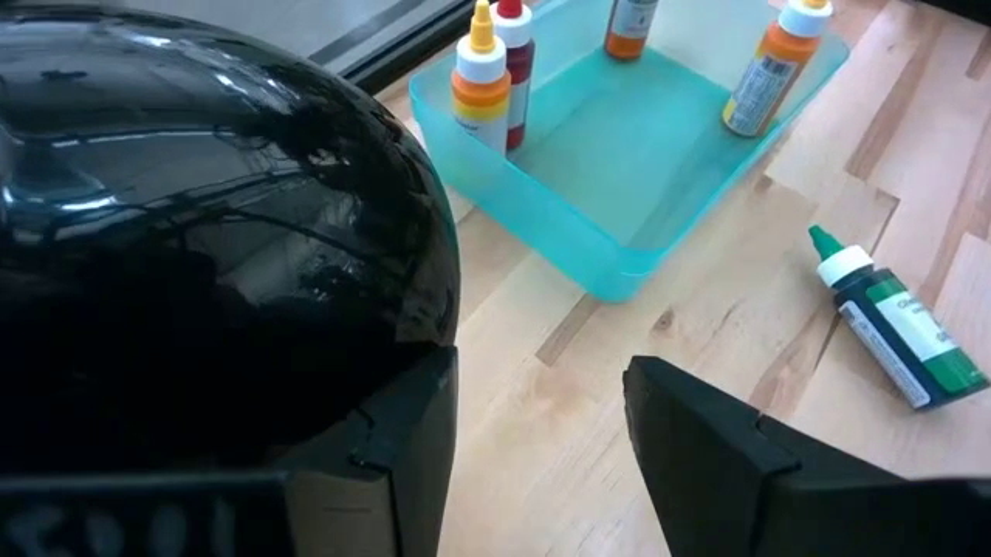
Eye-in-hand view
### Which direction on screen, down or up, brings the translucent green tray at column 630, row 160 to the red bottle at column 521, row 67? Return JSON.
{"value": "up"}

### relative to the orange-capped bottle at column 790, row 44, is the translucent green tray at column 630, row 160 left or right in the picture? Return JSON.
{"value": "left"}

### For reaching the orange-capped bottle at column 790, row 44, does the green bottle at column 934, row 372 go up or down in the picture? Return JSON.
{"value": "up"}

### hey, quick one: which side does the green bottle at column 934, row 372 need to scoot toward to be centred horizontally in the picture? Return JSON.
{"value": "left"}

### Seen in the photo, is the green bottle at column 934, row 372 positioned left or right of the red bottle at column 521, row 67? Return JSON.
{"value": "right"}

